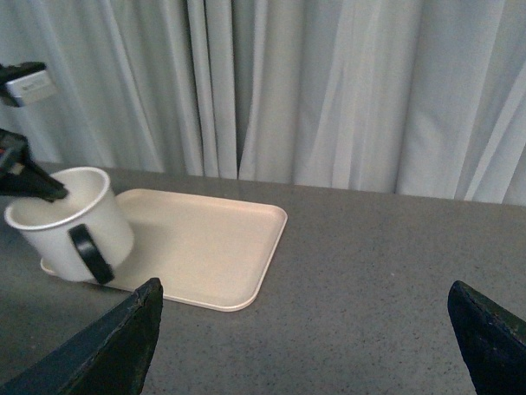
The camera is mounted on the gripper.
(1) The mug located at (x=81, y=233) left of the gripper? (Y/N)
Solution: Y.
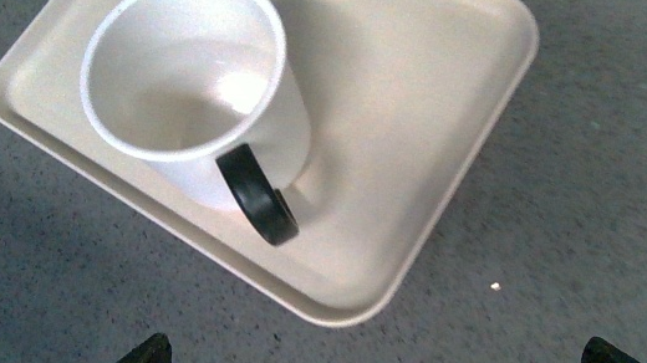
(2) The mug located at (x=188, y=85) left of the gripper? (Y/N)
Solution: Y.
